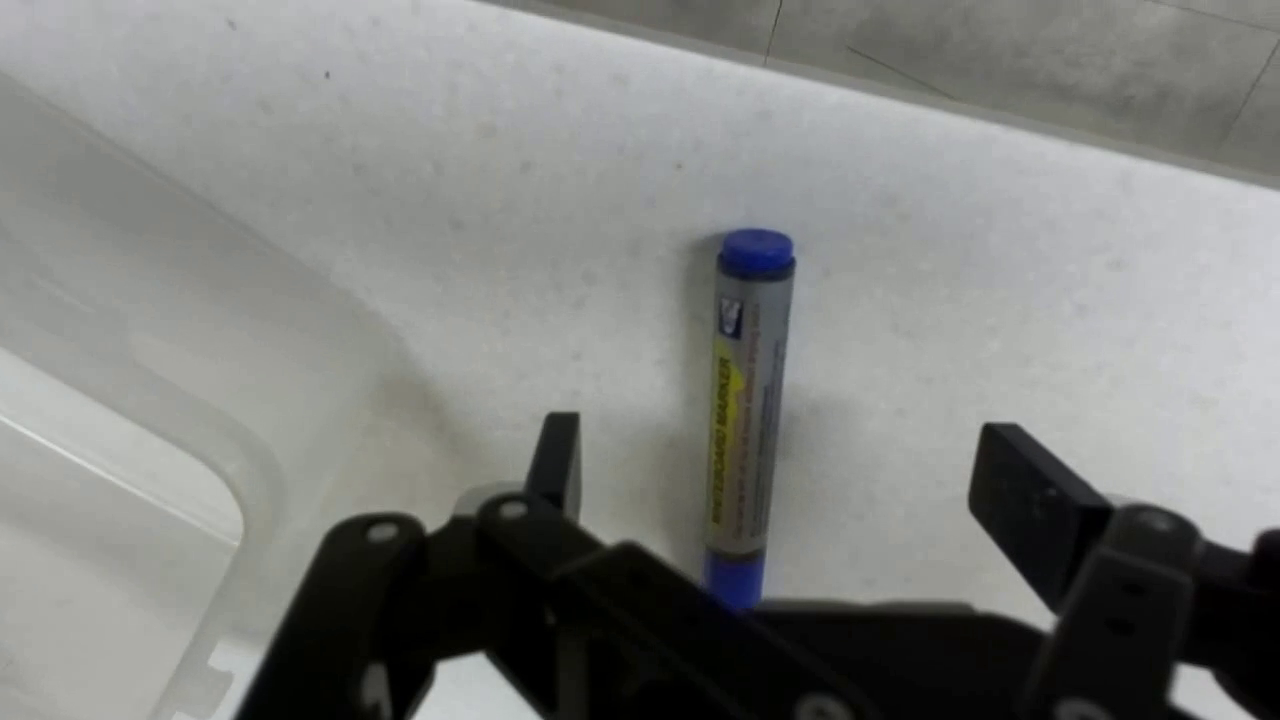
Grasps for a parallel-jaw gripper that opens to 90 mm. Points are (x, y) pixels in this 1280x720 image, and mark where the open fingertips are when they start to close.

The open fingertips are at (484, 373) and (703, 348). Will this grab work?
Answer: No

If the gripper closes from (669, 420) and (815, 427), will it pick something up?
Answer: Yes

